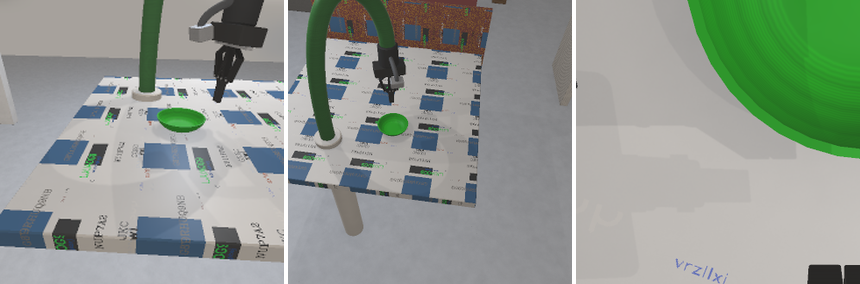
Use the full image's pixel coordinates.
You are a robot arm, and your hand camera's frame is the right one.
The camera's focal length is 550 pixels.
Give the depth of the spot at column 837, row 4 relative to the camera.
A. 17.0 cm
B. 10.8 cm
A
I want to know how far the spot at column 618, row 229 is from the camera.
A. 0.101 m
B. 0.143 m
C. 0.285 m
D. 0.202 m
D
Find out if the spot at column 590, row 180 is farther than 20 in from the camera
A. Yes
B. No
B
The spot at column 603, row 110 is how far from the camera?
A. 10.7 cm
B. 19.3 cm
B
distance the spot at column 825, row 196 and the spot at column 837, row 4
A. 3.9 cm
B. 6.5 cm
B
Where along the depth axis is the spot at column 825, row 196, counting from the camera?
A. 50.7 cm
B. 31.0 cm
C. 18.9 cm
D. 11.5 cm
C
